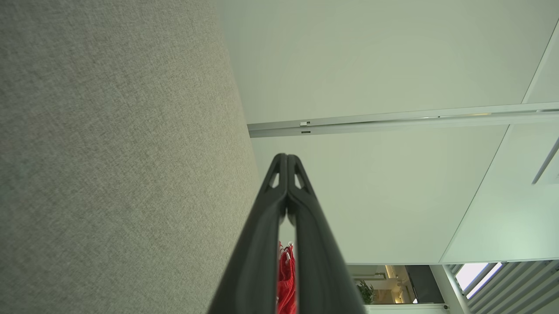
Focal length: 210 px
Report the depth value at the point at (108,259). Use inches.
5.6

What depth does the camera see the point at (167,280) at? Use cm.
19.4

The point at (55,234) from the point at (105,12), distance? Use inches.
5.8

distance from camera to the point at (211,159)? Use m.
0.284

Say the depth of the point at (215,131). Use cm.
29.9

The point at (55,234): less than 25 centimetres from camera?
yes

